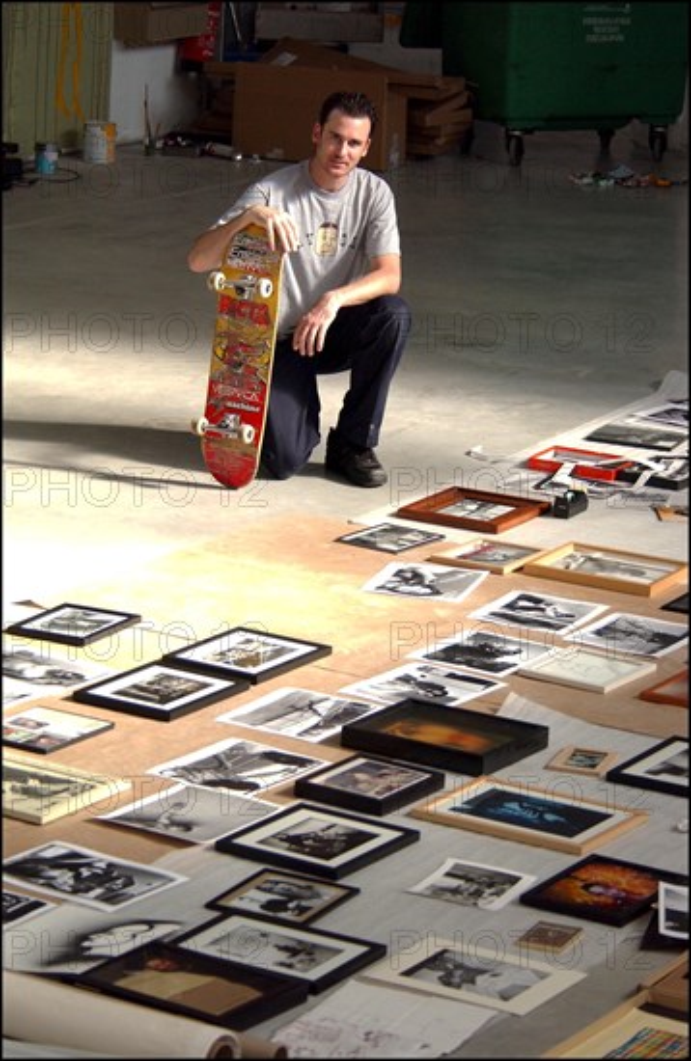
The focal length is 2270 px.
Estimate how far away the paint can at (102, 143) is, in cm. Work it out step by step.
Opposite edges: (99, 121), (99, 164)
Actual span ≈ 25.6 cm
Span in pixels = 164 − 121 = 43 px
Depth = focal length × actual span / span in pixels = 2270 × 25.6 / 43 = 1351.4 cm
